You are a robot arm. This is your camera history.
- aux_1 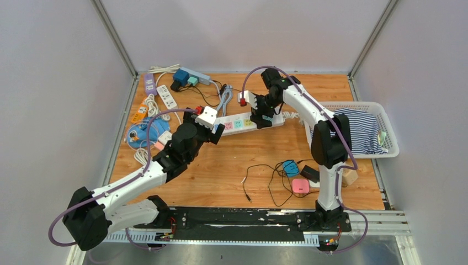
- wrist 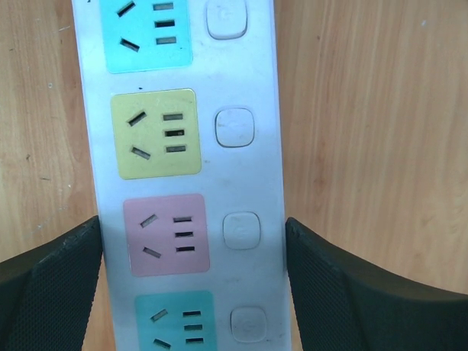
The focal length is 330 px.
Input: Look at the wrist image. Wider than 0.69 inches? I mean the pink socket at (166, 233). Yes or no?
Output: yes
